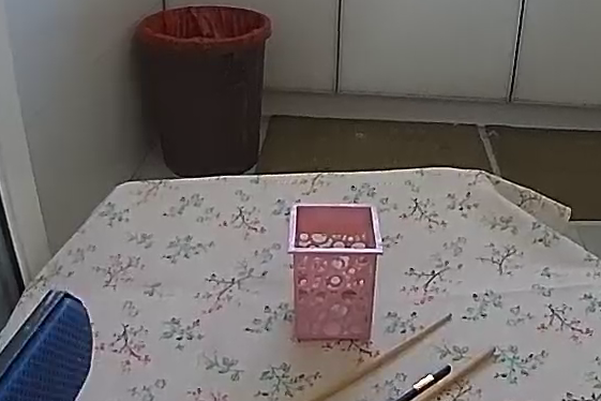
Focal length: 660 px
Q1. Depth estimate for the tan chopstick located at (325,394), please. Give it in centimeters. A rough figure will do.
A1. 50 cm

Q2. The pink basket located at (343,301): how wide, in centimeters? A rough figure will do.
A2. 7 cm

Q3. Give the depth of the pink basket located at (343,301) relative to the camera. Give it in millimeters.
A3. 545 mm

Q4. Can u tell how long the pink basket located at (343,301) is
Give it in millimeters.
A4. 120 mm

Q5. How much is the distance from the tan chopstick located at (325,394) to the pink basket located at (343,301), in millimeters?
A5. 82 mm

